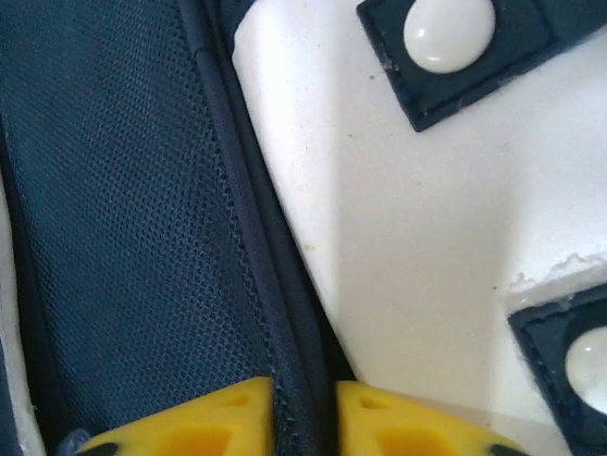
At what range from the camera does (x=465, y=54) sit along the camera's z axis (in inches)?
2.82

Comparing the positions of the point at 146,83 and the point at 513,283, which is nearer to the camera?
the point at 513,283

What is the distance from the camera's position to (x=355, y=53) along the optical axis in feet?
0.263

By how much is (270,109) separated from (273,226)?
0.025 metres

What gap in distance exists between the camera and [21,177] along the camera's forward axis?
0.148 meters

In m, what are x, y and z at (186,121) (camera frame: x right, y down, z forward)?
(-0.028, -0.026, 0.103)

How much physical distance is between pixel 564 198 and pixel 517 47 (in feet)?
0.081

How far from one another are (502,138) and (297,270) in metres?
0.047

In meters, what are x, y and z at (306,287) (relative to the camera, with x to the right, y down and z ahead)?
(0.001, 0.013, 0.093)

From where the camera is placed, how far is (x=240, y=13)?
9.3 centimetres

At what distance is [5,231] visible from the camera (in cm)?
14.4

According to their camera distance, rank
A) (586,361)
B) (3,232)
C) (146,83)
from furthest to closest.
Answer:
1. (3,232)
2. (146,83)
3. (586,361)

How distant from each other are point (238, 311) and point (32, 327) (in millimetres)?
91

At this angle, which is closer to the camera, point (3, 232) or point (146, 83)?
point (146, 83)

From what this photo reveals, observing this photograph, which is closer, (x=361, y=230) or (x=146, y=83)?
(x=361, y=230)

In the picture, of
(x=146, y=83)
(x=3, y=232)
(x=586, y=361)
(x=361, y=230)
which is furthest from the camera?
(x=3, y=232)

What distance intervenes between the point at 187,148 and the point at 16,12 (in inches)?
3.96

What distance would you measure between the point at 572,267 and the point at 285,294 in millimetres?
52

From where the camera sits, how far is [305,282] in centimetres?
9.3

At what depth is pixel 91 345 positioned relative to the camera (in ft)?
0.417

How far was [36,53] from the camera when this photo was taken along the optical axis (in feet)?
0.475

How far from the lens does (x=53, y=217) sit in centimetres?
13.7

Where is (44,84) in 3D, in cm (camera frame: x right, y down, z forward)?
(-8.7, -4.8, 14.2)
